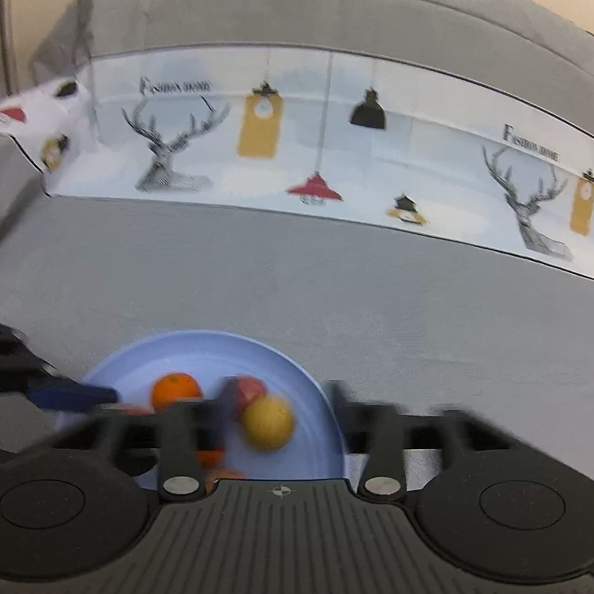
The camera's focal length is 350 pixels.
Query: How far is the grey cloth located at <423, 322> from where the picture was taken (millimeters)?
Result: 313 millimeters
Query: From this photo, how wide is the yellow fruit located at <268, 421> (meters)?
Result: 0.034 meters
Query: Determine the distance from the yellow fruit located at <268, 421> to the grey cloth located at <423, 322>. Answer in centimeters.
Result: 18.6 centimeters
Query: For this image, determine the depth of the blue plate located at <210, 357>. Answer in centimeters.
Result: 26.1 centimeters
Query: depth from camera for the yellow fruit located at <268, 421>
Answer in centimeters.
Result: 21.4 centimeters
